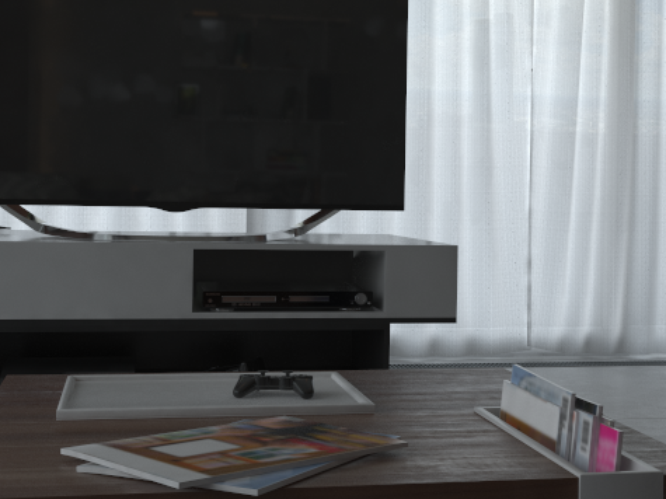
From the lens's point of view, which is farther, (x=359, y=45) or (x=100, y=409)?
(x=359, y=45)

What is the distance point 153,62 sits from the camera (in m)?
3.26

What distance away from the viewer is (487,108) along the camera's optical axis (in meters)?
4.73

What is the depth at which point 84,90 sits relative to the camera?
127 inches

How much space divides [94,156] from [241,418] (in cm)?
178

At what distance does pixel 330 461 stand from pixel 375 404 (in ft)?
1.34

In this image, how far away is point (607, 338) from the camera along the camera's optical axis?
488 cm

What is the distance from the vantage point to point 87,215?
15.0 ft

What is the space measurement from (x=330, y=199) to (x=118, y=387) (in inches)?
62.9

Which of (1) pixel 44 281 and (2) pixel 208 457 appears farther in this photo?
(1) pixel 44 281

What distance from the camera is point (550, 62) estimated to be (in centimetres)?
485

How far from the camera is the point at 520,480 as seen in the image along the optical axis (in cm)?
127

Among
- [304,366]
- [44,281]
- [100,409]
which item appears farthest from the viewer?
[304,366]

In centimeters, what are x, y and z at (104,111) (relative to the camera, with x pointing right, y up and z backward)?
(-59, 36, -325)

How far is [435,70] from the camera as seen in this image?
4.77m

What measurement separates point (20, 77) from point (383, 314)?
111 cm

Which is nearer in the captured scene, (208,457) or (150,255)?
(208,457)

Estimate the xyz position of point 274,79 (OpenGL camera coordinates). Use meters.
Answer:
(-0.16, 0.46, -3.31)

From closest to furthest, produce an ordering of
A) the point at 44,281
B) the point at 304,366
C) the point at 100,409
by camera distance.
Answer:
the point at 100,409 → the point at 44,281 → the point at 304,366

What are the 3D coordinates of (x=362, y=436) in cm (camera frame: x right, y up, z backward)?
(3, -21, -142)

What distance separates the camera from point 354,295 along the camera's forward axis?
3169mm

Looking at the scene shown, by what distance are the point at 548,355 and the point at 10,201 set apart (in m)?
2.46

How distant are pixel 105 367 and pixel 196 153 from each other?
60cm
